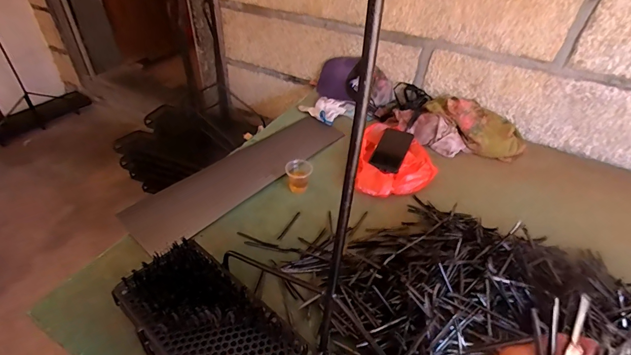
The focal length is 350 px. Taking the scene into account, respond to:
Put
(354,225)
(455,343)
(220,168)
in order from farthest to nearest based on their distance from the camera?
(220,168)
(354,225)
(455,343)

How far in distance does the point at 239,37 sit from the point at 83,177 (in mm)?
903

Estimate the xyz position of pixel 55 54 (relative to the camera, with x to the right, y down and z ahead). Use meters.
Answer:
(-1.330, -0.629, 1.770)

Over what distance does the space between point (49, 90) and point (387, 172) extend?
1.78 m

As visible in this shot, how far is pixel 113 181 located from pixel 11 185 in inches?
15.81

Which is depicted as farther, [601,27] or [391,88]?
[391,88]

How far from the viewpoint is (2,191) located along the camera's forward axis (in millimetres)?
1422

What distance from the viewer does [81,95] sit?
1.89 metres

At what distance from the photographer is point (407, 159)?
2.884ft

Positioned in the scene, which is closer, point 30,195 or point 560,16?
point 560,16

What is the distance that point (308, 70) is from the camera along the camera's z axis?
51.64 inches

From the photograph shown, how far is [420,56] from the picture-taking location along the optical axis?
1.07 m

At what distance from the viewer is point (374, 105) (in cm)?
111.5

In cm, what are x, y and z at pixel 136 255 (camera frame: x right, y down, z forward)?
(-33.7, 14.7, 65.2)

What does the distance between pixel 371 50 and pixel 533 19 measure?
2.869ft

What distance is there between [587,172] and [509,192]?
24.6 centimetres

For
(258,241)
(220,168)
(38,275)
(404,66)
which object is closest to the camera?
(258,241)

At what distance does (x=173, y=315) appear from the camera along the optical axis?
47.6 cm

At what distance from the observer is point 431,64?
106.6 cm

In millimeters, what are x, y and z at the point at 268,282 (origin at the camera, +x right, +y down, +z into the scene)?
(-87, 194, 645)

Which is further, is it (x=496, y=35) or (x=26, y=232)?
(x=26, y=232)

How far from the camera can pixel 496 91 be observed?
3.342 feet

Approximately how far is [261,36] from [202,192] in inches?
27.98
